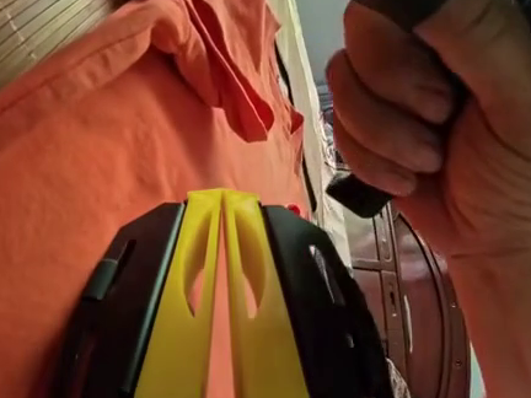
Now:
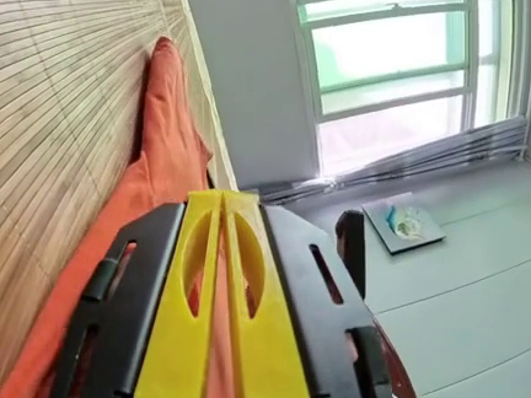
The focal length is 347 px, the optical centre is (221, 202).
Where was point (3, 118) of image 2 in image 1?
out of view
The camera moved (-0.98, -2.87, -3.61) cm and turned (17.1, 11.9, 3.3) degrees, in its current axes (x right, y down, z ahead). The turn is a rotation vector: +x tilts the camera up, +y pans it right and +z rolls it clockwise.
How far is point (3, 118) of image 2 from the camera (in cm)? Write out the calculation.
In image 1: out of view, so can't triangulate
Depth ≈ 11.1 cm
